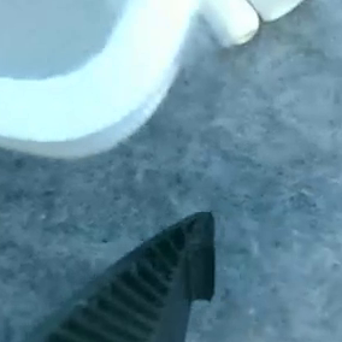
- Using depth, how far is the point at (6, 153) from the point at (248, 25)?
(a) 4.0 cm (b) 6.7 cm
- b
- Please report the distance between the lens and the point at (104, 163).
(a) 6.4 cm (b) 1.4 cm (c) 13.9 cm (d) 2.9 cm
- c
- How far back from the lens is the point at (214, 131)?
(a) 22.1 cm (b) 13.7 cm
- b
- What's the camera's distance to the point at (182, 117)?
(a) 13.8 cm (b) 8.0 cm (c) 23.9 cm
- a
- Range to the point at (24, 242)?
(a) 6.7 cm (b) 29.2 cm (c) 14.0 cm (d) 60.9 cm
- c
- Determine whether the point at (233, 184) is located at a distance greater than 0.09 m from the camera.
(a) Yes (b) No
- a
